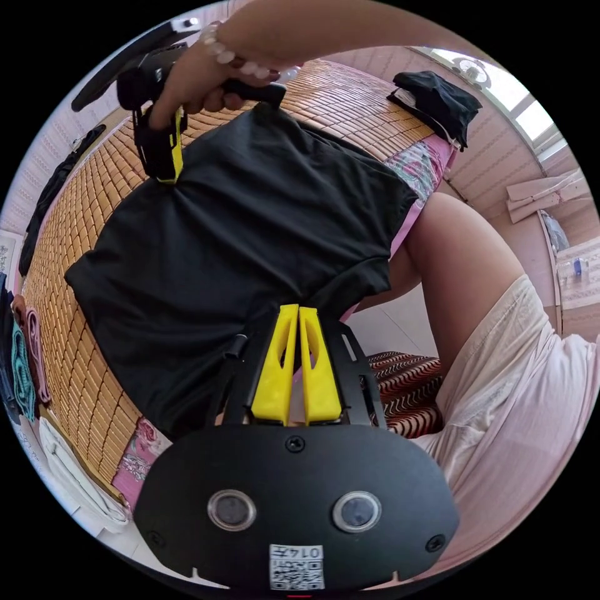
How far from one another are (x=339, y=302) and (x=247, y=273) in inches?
3.95

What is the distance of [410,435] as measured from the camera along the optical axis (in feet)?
0.690

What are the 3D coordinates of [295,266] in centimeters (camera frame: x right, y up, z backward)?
(-0.7, 3.9, -17.2)

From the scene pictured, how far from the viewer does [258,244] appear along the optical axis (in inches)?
6.41

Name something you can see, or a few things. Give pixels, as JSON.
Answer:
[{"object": "leg", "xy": [463, 262]}]

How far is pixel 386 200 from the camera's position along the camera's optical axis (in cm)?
20.2

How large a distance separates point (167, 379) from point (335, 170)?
0.310m

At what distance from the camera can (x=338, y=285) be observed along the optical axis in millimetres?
183

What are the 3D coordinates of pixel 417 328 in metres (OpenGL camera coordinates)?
(0.607, -0.118, -0.799)

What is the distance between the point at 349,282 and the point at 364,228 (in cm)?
7.1

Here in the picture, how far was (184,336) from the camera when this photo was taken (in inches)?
5.61

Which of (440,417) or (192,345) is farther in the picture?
(440,417)

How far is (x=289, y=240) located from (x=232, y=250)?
57 mm

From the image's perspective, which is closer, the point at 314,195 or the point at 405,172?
the point at 314,195

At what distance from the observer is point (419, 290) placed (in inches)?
33.12

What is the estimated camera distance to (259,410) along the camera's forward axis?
0.199 feet

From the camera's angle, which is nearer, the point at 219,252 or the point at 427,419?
the point at 219,252

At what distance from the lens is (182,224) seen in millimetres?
155
